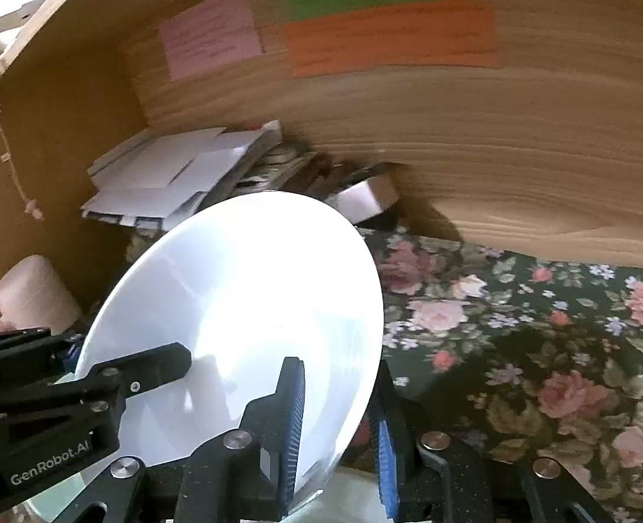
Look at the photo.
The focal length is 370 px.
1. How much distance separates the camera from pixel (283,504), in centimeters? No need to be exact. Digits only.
6
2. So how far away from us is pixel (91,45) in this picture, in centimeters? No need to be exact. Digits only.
36
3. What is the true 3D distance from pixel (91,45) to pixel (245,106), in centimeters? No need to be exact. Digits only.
25
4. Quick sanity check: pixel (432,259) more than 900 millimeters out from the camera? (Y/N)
N.
